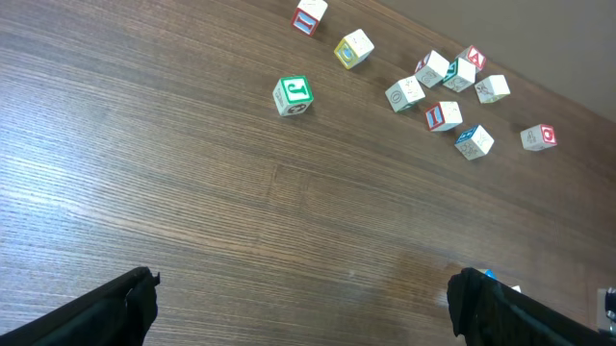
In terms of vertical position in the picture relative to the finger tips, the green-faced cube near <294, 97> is further up.
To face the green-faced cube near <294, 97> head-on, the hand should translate 15 mm to the left and 2 mm up.
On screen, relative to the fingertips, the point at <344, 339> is lower.
